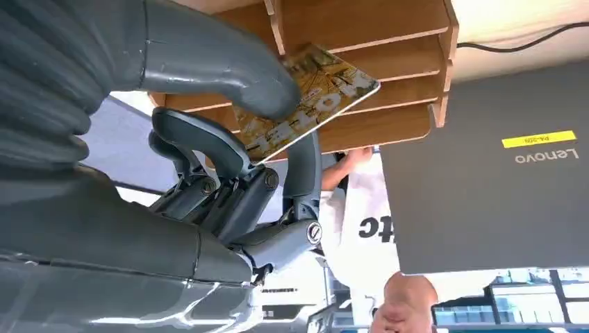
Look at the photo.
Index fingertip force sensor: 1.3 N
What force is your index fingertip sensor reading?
My index fingertip sensor is reading 1.3 N.
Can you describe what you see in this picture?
A dark grey robotic hand grips a thin card with lettering on it near a brown wooden organiser and a grey Lenovo device, with a person in white nearby, all seen upside down.
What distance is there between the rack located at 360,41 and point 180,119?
Approximately 11.5cm
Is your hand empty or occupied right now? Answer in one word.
Occupied
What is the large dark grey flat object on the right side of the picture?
A Lenovo laptop
